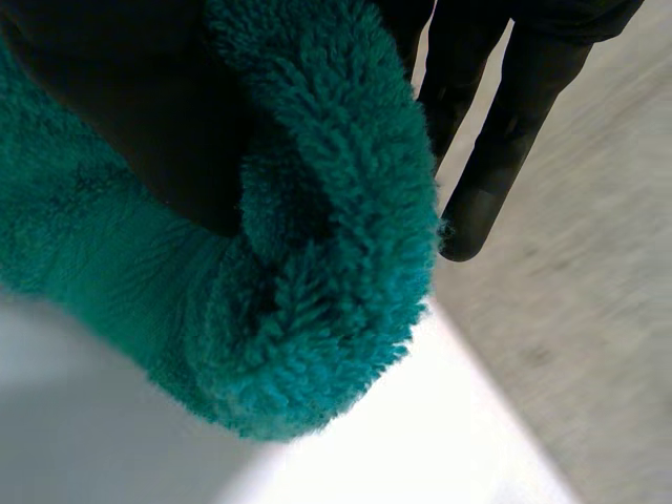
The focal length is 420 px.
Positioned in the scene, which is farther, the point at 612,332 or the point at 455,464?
the point at 612,332

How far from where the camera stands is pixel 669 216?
0.49 m

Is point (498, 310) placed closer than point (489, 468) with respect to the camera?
No

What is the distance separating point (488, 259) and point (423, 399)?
1.041 feet

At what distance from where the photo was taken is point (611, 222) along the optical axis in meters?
0.52

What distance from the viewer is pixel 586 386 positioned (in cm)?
50.7

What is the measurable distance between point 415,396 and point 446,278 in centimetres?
32.1

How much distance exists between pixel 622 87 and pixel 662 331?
0.31 metres

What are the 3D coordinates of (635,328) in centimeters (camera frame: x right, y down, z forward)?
(36.3, 9.5, 49.1)

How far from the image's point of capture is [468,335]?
0.58 meters

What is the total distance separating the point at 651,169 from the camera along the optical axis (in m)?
0.50

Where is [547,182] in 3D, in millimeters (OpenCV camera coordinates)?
(293, -90, 560)

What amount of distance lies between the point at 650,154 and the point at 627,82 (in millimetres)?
102

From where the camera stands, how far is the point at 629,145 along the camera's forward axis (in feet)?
1.70

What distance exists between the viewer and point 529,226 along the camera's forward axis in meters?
0.56

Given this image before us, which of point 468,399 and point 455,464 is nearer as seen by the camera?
point 455,464

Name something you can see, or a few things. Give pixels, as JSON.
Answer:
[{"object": "towel", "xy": [316, 273]}]

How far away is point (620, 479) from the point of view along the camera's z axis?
0.48m
